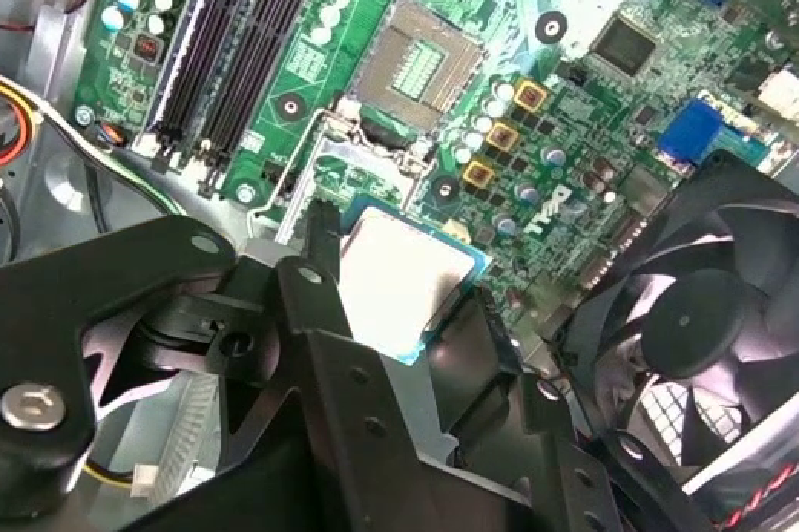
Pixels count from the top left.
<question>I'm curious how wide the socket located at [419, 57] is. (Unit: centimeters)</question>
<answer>It's about 4 cm across.</answer>
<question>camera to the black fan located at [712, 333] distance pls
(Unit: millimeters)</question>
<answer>Depth: 179 mm.</answer>
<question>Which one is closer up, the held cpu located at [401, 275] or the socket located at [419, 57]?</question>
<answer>The nearer one is the held cpu.</answer>
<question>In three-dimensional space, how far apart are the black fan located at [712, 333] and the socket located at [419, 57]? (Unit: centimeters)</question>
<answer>It comes to 15 cm.</answer>
